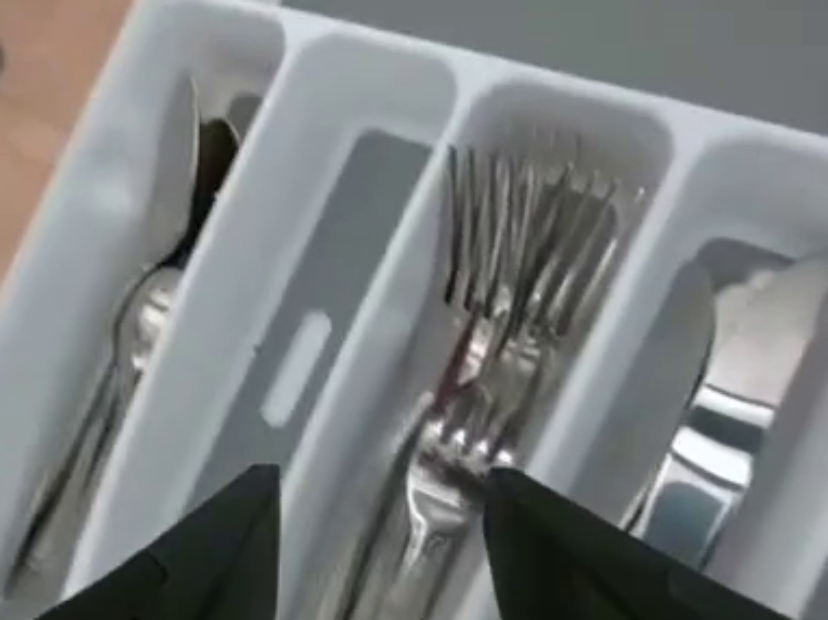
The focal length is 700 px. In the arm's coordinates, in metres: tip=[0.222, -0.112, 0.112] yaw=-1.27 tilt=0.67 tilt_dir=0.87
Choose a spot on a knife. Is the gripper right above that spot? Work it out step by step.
Knife: at (694, 493)
Going straight down, the gripper lands at: (501, 499)
Offset right in the image ≈ 0.052 m
Offset up in the image ≈ 0.001 m
Image right, in the arm's axes = (cos(yaw), sin(yaw)) = (cos(-1.27), sin(-1.27)) = (0.296, -0.955)
Image up, in the arm's axes = (-sin(yaw), cos(yaw)) = (0.955, 0.296)
Move = offset right × image right + offset up × image up = 0.052 × (0.296, -0.955) + 0.001 × (0.955, 0.296) = (0.016, -0.049) m
Goal = tip + move = (0.222, -0.112) + (0.016, -0.049) = (0.238, -0.161) m
Distance to move = √(0.016² + (-0.049)²) = 0.052 m
Lined up (within 0.02 m)? 0.052 ≥ 0.02, so no
